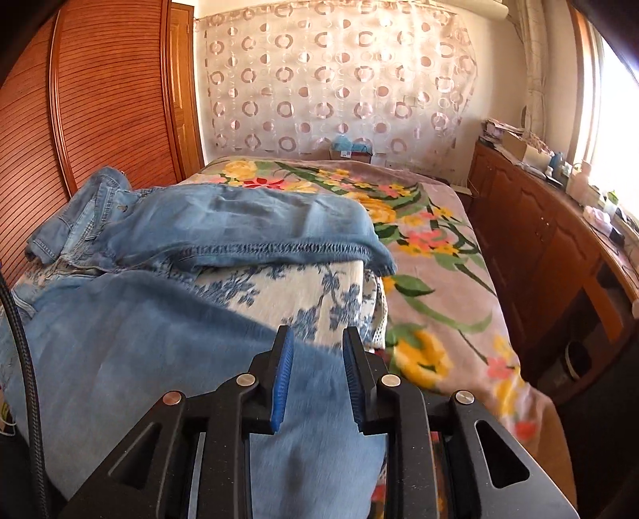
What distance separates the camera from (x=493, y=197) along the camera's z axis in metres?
1.242

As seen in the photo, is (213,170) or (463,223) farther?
(213,170)

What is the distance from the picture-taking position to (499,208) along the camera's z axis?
46.18 inches

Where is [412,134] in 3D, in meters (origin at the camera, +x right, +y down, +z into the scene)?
(0.687, -1.053, 1.529)

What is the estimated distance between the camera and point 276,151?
6.108 feet

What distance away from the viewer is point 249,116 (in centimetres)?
169.0

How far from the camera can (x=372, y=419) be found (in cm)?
6.6

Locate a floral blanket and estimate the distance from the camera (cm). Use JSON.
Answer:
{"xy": [439, 254], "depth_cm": 67.5}

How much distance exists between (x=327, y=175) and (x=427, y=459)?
1225 millimetres

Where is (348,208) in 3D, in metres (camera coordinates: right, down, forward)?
(0.038, -0.087, 0.310)

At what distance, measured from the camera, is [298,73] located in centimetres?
139.7

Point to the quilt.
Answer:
[304,287]

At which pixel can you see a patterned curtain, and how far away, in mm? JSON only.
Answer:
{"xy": [339, 80], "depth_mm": 1397}

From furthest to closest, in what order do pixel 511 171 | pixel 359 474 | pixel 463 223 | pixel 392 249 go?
1. pixel 511 171
2. pixel 463 223
3. pixel 392 249
4. pixel 359 474

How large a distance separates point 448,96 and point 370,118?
62.3cm

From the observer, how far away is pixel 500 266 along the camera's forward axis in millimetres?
1145

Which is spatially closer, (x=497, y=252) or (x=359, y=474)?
(x=359, y=474)

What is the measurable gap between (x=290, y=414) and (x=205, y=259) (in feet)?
0.527

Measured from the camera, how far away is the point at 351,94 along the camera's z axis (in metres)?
1.460

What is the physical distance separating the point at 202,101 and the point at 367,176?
5.607ft
